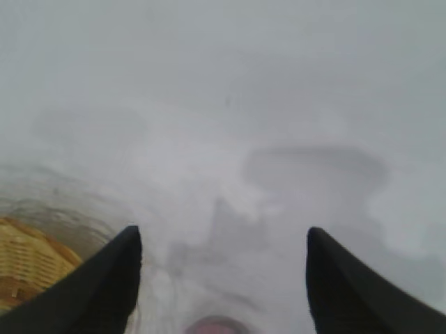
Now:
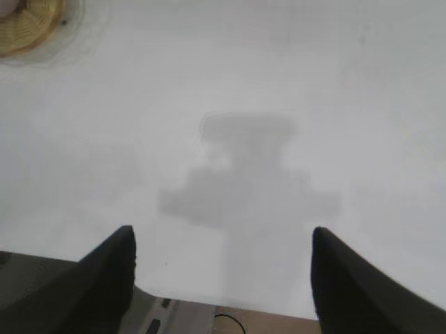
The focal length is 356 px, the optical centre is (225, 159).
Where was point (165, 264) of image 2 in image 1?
out of view
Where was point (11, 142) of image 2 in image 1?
out of view
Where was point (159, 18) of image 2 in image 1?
out of view
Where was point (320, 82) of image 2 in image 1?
out of view
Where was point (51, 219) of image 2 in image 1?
out of view
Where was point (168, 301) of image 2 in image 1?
out of view
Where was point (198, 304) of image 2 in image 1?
out of view
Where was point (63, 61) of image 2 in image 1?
out of view
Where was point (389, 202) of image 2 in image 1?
out of view
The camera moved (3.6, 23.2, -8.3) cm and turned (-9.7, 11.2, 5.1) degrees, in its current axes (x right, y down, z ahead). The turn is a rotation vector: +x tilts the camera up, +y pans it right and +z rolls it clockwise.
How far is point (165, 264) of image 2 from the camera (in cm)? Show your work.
Same point in image 1: out of view, so can't triangulate
Estimated depth ~ 35.4 cm
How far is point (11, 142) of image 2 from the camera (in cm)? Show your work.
Same point in image 1: out of view, so can't triangulate
Estimated depth ~ 36.0 cm
